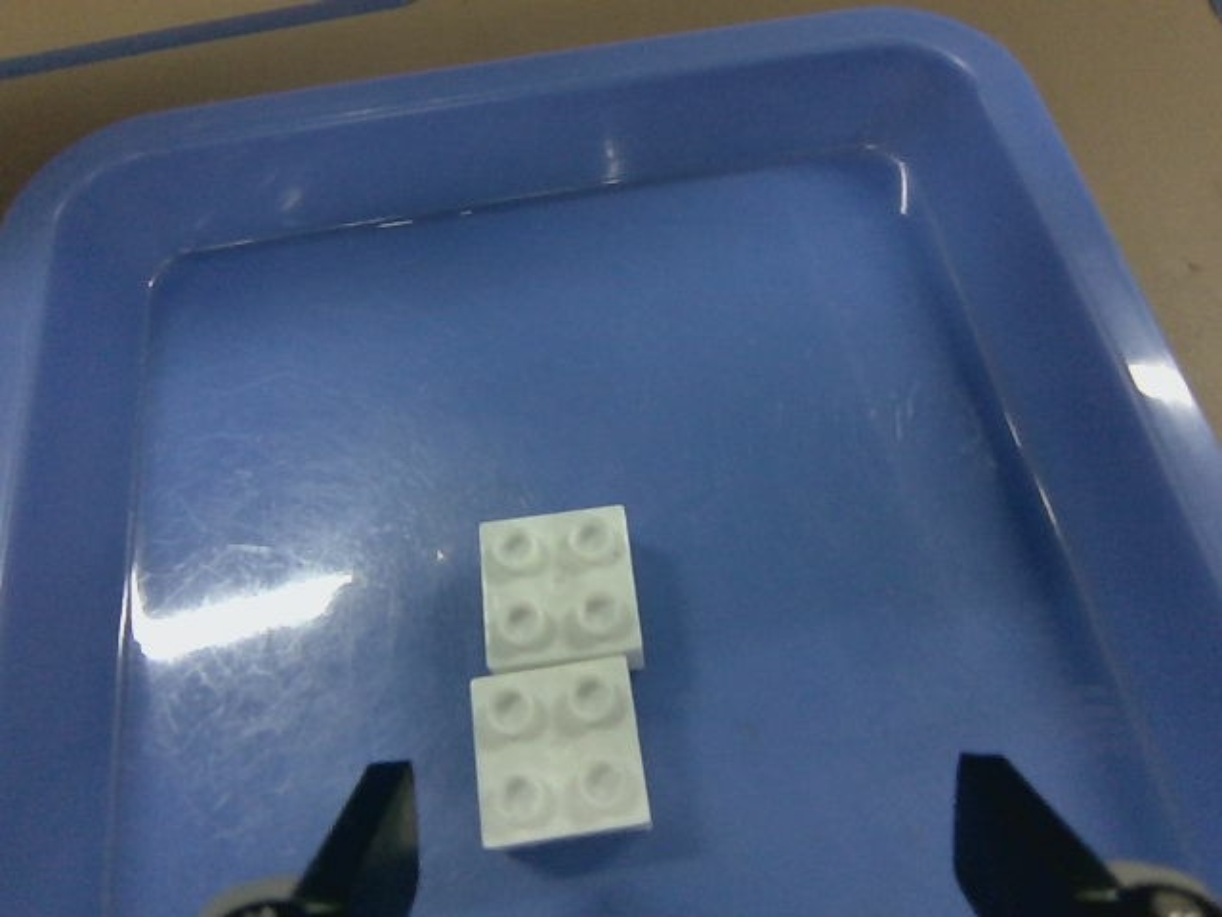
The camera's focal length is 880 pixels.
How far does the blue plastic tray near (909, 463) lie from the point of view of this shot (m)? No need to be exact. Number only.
0.21

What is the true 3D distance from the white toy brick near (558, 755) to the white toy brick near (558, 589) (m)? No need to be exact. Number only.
0.03

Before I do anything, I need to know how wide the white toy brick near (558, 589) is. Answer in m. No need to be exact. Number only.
0.03

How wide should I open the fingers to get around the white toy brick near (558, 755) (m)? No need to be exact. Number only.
0.03

